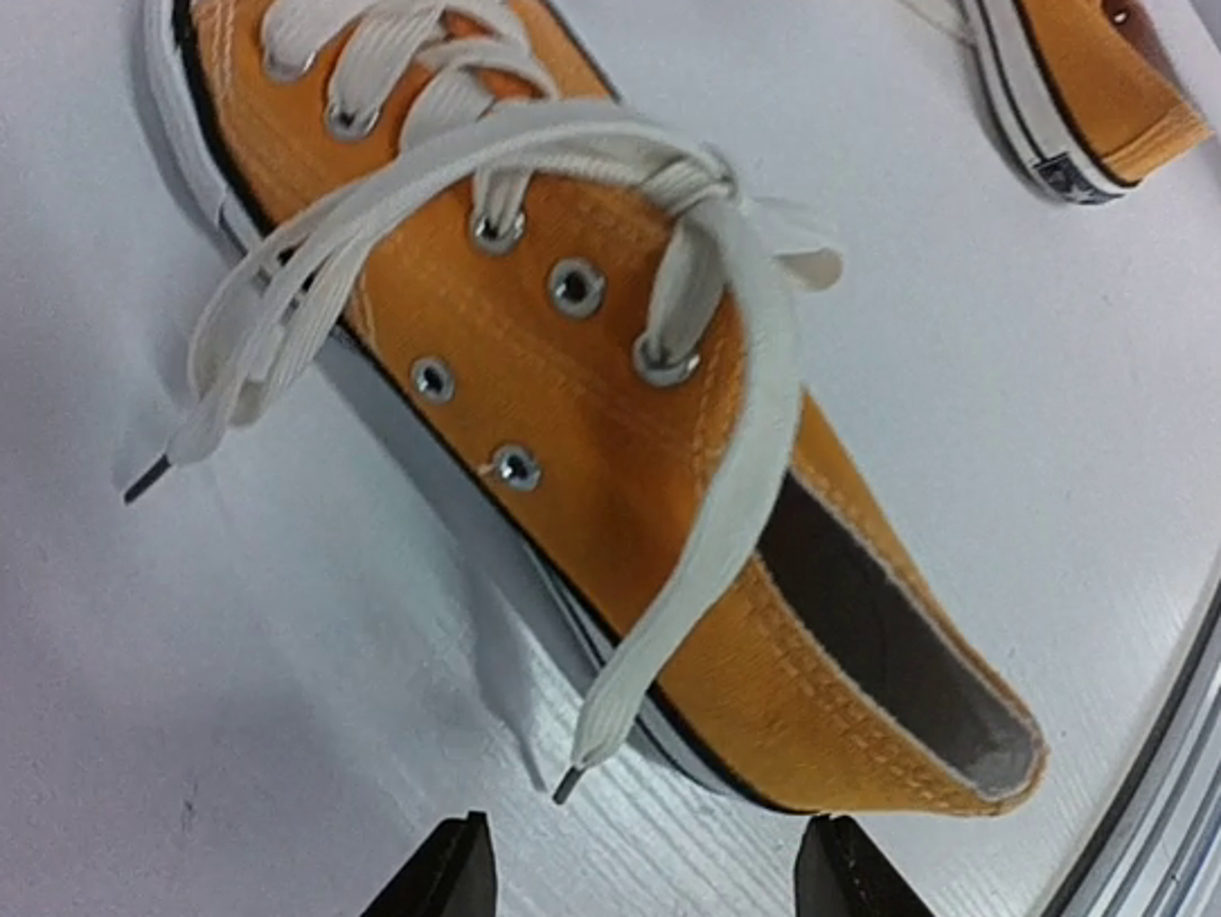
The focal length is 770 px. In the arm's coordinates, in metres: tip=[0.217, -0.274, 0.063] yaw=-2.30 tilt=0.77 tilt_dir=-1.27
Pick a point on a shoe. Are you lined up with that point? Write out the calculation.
Shoe: at (1093, 111)
Going straight down, the gripper lands at: (520, 758)
Error right in the picture ≈ 0.179 m
Error up in the picture ≈ 0.195 m
Picture right, in the arm's axes = (cos(yaw), sin(yaw)) = (cos(-2.30), sin(-2.30)) = (-0.666, -0.746)
Picture up, in the arm's axes = (-sin(yaw), cos(yaw)) = (0.746, -0.666)
Move = error right × picture right + error up × picture up = 0.179 × (-0.666, -0.746) + 0.195 × (0.746, -0.666) = (0.026, -0.263) m
New position = tip + move = (0.217, -0.274) + (0.026, -0.263) = (0.243, -0.537) m
Distance to move = √(0.026² + (-0.263)²) = 0.264 m
Lined up (within 0.02 m)? 0.264 ≥ 0.02, so no
